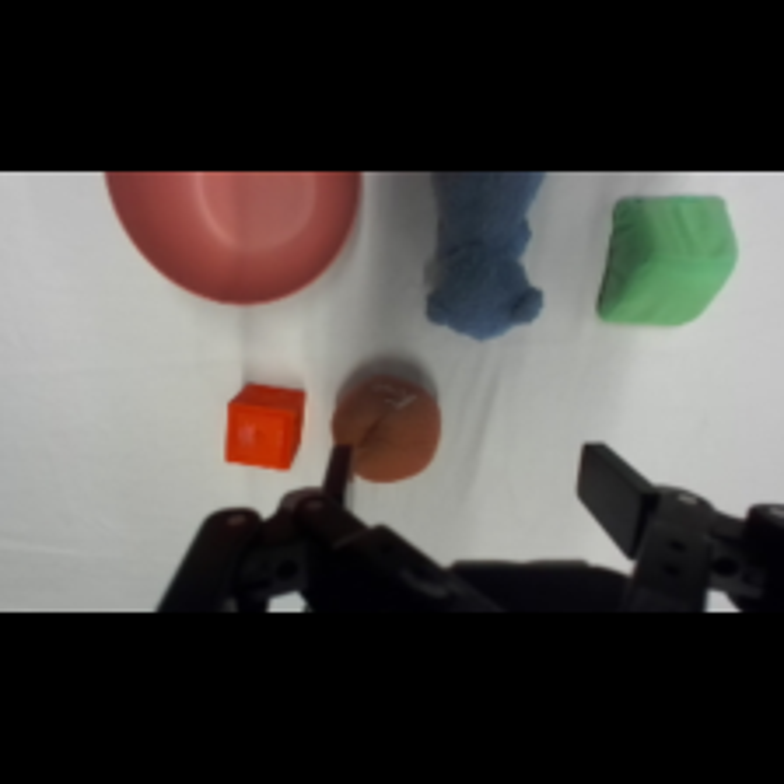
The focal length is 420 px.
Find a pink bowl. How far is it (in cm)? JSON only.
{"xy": [236, 229], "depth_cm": 34.7}
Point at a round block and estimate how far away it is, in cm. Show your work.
Location: (390, 421)
Opposite edges: (386, 372), (386, 481)
Size in pixels = 481 - 372 = 109 px
Actual size ≈ 9.0 cm
Distance from the camera = focal length · actual size / size in pixels = 420 · 9.0 / 109 = 34.7 cm
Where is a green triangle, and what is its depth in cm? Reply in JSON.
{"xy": [666, 260], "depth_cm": 30.2}
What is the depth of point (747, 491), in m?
0.413
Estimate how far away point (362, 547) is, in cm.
8.8
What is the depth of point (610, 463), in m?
0.137
